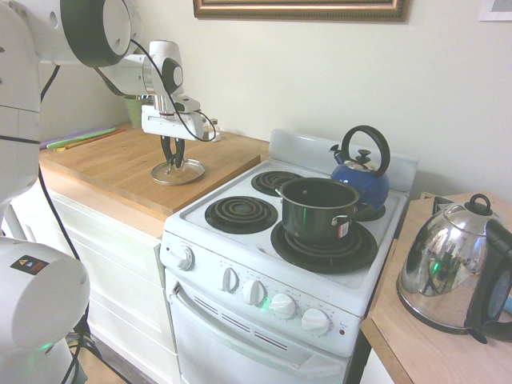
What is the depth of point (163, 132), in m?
0.924
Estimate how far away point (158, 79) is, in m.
0.743
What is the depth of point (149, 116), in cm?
92.8
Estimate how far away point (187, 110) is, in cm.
84.5
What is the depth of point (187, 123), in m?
0.879
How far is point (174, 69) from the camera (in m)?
0.757
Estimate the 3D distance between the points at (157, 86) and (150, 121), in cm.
19.4
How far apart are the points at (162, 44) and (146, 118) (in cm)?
22.7
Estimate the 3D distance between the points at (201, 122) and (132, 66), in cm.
22.6
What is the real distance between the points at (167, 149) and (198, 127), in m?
0.138
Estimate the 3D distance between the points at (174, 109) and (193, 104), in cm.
5.3
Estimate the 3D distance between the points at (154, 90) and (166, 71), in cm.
5.4
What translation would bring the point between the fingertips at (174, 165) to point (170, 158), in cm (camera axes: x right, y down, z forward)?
-1.3, -2.2, -0.6
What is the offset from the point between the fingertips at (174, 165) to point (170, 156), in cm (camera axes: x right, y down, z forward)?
-1.3, -2.6, -0.7
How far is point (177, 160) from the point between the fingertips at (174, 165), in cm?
3.1
